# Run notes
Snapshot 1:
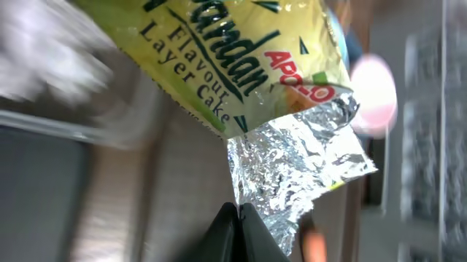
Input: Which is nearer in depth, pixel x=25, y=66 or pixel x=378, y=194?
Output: Pixel x=25, y=66
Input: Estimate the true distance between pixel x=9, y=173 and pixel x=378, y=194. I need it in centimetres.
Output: 43.0 centimetres
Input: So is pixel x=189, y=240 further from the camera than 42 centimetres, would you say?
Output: No
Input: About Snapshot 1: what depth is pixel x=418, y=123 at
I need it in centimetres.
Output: 32.0 centimetres
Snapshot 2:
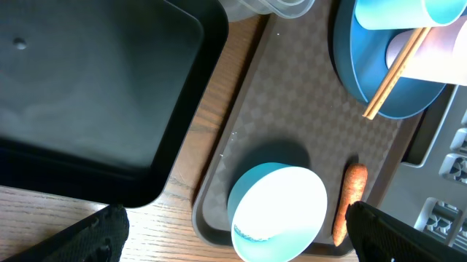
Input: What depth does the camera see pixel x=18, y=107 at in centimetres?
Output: 18.4 centimetres
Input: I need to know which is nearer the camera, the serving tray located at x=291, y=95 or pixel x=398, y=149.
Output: The serving tray located at x=291, y=95
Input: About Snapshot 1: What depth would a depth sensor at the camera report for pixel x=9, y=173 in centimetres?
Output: 18.6 centimetres
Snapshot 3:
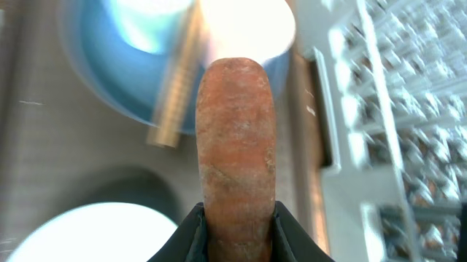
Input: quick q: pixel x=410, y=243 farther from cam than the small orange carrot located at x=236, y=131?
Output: Yes
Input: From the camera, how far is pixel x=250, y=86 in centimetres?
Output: 8.0 centimetres
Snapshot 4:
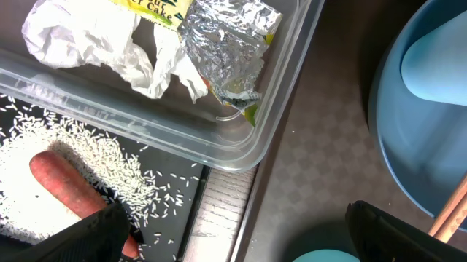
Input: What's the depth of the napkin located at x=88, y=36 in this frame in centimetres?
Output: 16.8 centimetres
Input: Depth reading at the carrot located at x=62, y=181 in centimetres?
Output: 21.4 centimetres
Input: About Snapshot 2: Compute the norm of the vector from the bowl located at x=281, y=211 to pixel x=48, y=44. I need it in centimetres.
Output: 29.0 centimetres
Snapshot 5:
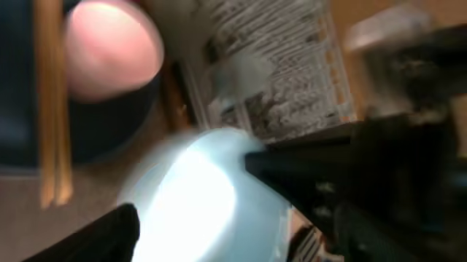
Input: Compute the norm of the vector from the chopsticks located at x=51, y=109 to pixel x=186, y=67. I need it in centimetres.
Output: 17.4 centimetres
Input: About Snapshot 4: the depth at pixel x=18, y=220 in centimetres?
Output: 24.7 centimetres
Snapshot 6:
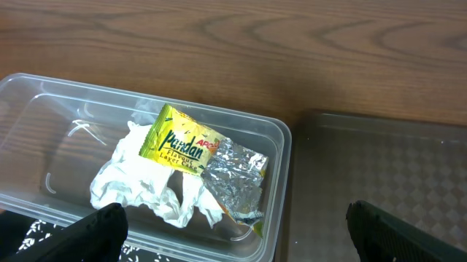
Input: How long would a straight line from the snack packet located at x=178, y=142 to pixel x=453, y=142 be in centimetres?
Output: 34.1 centimetres
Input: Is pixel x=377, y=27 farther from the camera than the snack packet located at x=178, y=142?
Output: Yes
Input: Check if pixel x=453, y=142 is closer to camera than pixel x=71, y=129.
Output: Yes
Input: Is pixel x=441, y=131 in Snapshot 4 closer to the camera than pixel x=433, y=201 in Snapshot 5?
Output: No
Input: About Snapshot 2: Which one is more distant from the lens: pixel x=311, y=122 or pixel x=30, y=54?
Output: Pixel x=311, y=122
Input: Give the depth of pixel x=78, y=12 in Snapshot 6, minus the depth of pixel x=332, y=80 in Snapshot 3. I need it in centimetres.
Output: 16.9 centimetres
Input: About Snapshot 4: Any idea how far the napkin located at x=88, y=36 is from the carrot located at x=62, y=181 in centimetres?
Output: 13.4 centimetres
